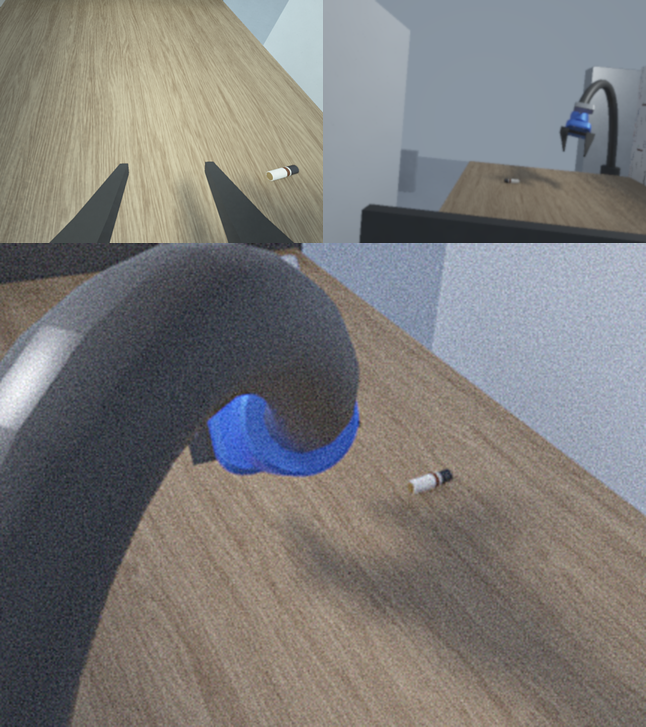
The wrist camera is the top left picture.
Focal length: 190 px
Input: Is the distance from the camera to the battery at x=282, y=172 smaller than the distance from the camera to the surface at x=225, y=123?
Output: Yes.
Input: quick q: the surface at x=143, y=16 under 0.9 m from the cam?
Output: Yes.
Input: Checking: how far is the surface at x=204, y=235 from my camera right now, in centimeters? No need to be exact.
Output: 24 cm, roughly.
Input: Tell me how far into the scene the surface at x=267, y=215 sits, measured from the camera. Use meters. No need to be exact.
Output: The camera is 0.26 m from the surface at x=267, y=215.
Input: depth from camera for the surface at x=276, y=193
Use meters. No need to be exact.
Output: Close to 0.28 m.
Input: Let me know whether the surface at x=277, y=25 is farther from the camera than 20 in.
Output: Yes.
